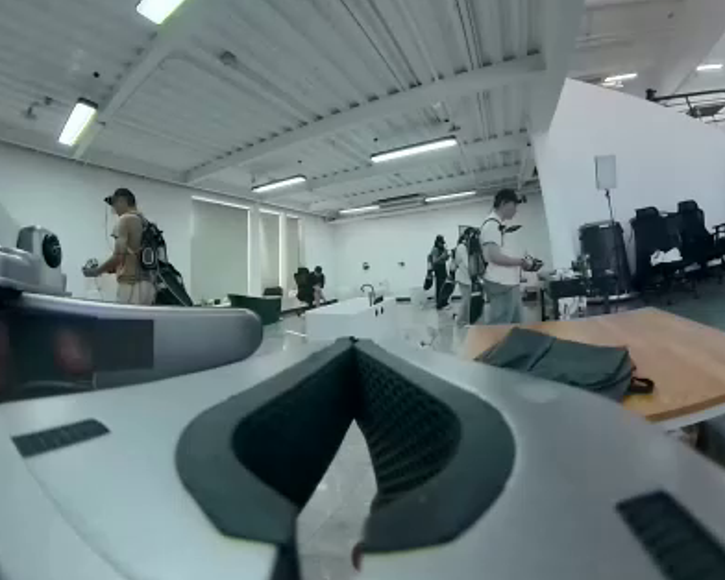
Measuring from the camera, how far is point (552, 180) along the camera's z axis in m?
3.214

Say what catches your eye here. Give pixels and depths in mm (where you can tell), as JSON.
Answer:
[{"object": "backpack", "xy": [561, 357], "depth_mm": 822}, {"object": "table", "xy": [700, 372]}]

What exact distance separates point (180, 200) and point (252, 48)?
3.873m

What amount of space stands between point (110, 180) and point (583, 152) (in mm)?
7508

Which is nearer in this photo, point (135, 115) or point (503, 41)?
point (503, 41)

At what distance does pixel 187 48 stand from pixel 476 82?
2677mm

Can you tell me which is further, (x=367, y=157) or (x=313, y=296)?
(x=313, y=296)

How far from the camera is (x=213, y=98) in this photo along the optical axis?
2.255 m

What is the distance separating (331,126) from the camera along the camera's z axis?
2827mm

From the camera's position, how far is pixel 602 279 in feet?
6.547

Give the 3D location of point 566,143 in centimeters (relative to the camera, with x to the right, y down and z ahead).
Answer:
(306.5, -195.3, 317.8)

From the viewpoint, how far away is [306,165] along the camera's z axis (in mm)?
4436

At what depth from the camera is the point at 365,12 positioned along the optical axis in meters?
1.351

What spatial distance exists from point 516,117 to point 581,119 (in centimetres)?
126.1

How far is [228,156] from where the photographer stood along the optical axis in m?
3.666

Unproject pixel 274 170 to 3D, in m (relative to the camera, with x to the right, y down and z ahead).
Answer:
(-1.626, -2.114, 4.607)

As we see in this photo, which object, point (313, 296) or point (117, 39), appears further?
point (313, 296)

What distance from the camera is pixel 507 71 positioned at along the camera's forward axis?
1899mm
